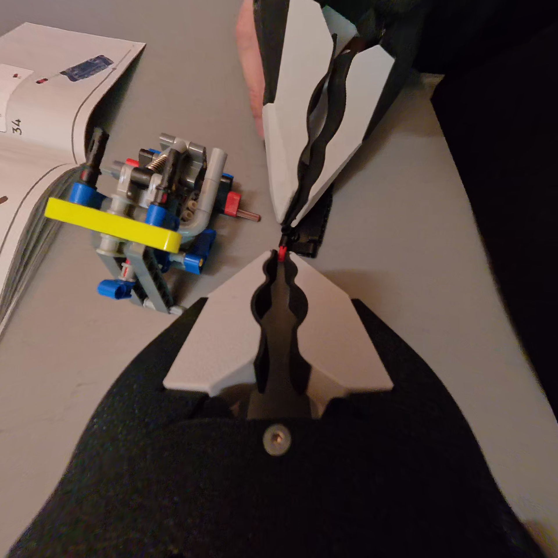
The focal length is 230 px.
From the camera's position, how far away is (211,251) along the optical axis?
156 millimetres

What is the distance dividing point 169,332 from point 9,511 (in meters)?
0.14

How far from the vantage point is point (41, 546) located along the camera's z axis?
0.04m

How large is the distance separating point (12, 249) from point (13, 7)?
247 millimetres

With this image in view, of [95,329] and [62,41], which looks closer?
[95,329]

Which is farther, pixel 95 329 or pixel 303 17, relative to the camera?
pixel 95 329

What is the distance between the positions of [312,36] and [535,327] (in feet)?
0.67

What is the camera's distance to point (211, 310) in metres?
0.09

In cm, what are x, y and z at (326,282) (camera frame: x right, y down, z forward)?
(2.1, 0.2, 10.6)

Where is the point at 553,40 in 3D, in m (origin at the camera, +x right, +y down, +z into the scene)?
(0.160, -0.140, 0.137)

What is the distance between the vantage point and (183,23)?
212 mm

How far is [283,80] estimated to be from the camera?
11.2 cm

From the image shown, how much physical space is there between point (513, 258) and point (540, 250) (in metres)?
0.01

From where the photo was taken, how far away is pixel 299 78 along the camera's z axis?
0.11m

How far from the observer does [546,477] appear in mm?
130

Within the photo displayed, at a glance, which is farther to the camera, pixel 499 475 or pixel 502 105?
pixel 502 105

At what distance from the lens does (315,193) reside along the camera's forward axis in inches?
5.57

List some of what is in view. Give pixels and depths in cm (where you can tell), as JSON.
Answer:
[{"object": "brick-built assembly", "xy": [145, 217], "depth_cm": 10.1}, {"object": "open instruction booklet", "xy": [45, 99], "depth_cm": 16.2}, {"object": "grey desk", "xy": [392, 241], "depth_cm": 16.4}, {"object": "tiny red pin", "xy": [282, 252]}]
